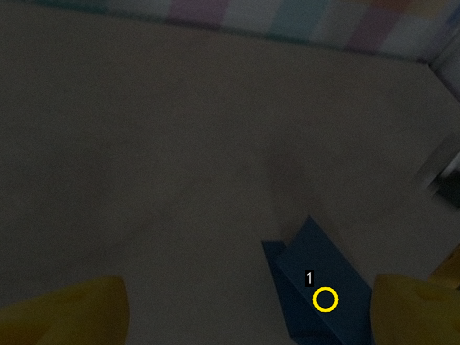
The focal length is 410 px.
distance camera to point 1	343 mm
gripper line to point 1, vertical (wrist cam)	Down: 196 mm
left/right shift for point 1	Right: 66 mm
